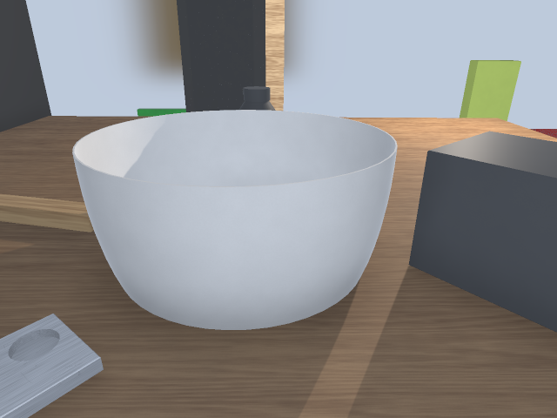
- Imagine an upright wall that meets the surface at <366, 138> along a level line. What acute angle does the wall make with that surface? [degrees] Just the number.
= 1
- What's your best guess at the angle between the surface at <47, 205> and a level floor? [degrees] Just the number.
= 1
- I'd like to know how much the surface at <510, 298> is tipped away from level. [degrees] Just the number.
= 90
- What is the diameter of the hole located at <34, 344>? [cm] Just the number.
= 2.5
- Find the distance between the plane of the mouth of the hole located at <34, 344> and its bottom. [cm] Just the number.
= 0.6
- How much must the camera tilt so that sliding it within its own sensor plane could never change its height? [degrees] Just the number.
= 66
